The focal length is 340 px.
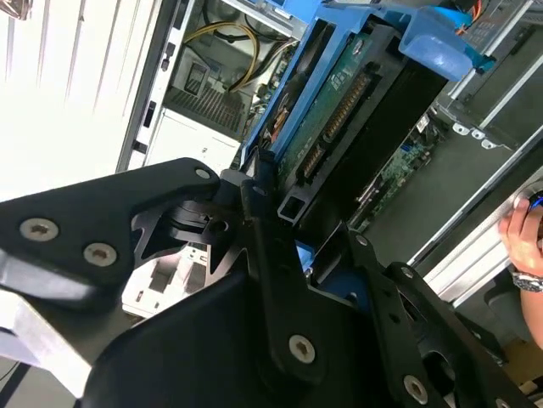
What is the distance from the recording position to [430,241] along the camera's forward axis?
371 millimetres

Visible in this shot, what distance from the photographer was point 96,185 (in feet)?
0.274

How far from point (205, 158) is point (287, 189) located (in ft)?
0.756

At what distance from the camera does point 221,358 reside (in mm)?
63

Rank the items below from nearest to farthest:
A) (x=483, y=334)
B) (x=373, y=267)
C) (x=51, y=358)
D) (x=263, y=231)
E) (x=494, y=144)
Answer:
(x=51, y=358)
(x=263, y=231)
(x=373, y=267)
(x=494, y=144)
(x=483, y=334)

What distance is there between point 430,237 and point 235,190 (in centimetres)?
31.9

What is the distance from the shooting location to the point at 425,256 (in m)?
0.377

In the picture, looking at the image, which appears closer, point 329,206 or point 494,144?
point 329,206

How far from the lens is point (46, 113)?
48.5 cm

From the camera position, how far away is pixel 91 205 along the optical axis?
0.077 metres

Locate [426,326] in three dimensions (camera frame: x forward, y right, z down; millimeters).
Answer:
(101, 47, 38)

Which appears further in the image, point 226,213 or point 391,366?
point 226,213

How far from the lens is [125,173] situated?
0.092 m

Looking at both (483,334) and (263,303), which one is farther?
(483,334)

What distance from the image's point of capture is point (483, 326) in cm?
193.1

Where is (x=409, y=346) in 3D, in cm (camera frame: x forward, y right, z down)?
(7.8, 3.3, 3.4)

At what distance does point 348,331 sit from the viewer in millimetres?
81

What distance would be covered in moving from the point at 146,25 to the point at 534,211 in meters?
0.603

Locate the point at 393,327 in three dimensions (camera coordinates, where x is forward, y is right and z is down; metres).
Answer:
(0.081, 0.030, 0.030)

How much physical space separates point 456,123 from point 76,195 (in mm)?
324

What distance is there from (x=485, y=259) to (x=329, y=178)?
622mm

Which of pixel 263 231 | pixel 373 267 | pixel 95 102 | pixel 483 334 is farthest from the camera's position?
pixel 483 334

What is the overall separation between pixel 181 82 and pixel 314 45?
23.3 centimetres
